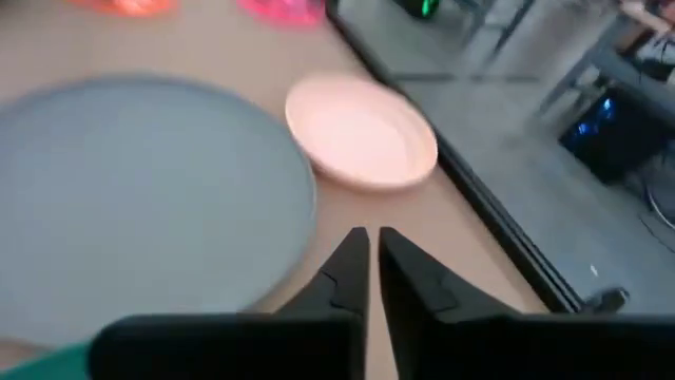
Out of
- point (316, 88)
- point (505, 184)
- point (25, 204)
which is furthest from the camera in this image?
point (505, 184)

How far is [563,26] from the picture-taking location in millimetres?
3170

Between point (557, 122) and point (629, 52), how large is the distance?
2.020 feet

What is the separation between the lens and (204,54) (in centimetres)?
42.2

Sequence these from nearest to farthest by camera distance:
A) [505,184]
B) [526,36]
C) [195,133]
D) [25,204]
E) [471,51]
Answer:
[25,204] < [195,133] < [505,184] < [471,51] < [526,36]

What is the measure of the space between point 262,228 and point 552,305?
290 millimetres

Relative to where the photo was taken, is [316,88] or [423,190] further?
[316,88]

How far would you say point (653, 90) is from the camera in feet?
6.999

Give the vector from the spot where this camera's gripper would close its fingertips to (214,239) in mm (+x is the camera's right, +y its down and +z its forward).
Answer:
(-109, 19, 159)

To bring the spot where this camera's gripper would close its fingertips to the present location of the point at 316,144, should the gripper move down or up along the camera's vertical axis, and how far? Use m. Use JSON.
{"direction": "up", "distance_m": 0.071}

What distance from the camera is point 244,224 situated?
28.6cm

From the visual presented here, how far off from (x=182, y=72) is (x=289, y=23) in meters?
0.228

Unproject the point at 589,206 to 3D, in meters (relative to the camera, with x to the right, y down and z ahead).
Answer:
(1.561, 0.095, 2.123)

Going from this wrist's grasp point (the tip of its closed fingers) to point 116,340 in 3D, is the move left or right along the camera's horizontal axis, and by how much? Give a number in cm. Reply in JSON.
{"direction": "left", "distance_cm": 3.4}

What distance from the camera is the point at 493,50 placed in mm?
3209

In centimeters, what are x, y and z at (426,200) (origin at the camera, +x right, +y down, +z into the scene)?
(9.6, 1.0, 37.9)

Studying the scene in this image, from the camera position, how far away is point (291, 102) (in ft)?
1.312

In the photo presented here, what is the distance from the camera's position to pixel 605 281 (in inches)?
67.96

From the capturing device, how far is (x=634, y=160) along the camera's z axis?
87.02 inches

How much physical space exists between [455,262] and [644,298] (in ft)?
6.788

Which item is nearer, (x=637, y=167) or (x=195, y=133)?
(x=195, y=133)

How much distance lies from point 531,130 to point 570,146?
0.997 feet

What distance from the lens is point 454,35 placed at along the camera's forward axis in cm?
322.2

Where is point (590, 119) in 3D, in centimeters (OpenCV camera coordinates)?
(173.9, -49.6, 235.3)

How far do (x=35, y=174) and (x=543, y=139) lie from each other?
2828 mm

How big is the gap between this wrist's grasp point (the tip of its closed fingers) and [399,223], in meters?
0.240

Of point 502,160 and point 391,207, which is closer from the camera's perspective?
point 391,207
